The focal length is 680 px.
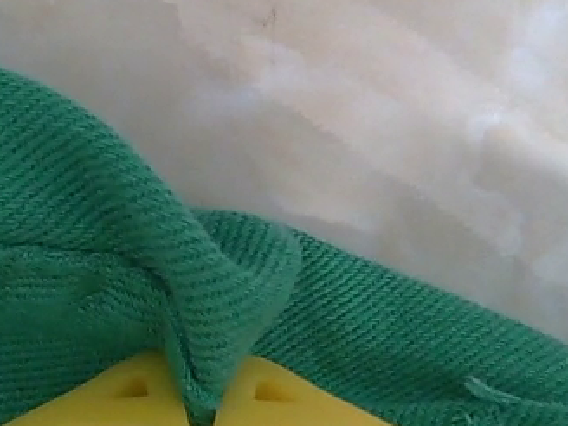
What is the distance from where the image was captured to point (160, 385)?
8.3 centimetres

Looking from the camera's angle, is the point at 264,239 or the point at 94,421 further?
the point at 264,239

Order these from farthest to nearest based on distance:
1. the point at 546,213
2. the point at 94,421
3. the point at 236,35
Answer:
the point at 546,213, the point at 236,35, the point at 94,421

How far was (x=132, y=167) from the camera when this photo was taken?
0.083m

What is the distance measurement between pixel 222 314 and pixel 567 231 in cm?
6.4

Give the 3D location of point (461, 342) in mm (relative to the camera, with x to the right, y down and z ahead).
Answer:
(26, 19, 106)

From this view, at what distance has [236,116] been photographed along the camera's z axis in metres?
0.097

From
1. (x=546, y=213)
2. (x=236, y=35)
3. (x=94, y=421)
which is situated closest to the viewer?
(x=94, y=421)

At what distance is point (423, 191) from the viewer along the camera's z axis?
108 millimetres

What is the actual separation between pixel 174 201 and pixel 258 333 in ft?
0.066

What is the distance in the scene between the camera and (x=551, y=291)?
119mm

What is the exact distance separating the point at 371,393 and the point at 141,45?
6.0 centimetres

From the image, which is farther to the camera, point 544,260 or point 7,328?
point 544,260

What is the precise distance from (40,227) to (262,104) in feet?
0.117

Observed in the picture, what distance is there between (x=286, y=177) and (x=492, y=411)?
4.5 centimetres

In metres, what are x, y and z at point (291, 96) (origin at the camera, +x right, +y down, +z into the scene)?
(0.001, -0.017, 0.099)

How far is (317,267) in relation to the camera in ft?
0.327

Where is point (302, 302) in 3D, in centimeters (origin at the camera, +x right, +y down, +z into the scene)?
(0.2, 1.2, 9.9)

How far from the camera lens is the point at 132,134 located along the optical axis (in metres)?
0.094

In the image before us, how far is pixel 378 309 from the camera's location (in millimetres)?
102

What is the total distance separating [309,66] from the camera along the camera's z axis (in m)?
0.099

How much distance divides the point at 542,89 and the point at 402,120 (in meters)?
0.024

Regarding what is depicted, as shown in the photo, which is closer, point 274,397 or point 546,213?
point 274,397
